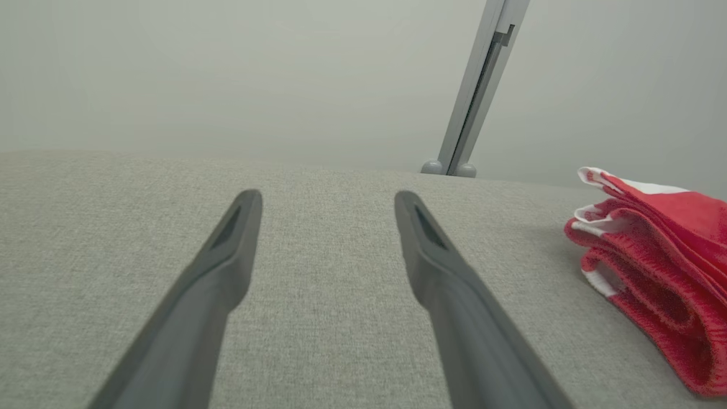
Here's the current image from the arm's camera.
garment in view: yes
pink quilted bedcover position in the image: pink quilted bedcover not found
